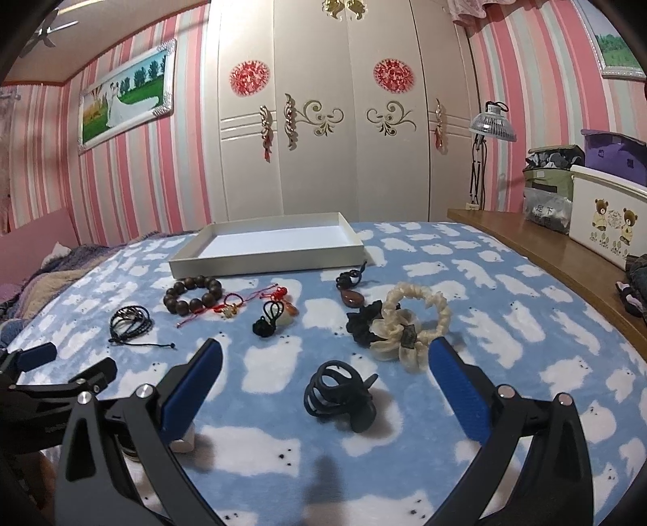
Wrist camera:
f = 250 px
### How much is the distance from the spot at pixel (366, 130) to the spot at pixel (274, 290)? (in millimeters) Leave out the unit.
1120

### How much is the distance from the spot at pixel (317, 126) to the spot at pixel (255, 372)? (in millimeters) Leave out the unit.
1209

### How much is the distance from the spot at pixel (367, 278) to the spot at pixel (135, 270)? (in millimeters) Leave out the unit.
464

### how much deeper in the frame is the spot at pixel (135, 270) than the spot at pixel (255, 372)
(in millimeters) Leave out the unit.
211

### Who's closer to the camera, the spot at pixel (367, 278) or the spot at pixel (317, 126)?
spot at pixel (367, 278)

### is the spot at pixel (366, 130) nearer to camera compared to the spot at pixel (274, 290)
Write 1 for yes and 0 for no.
0

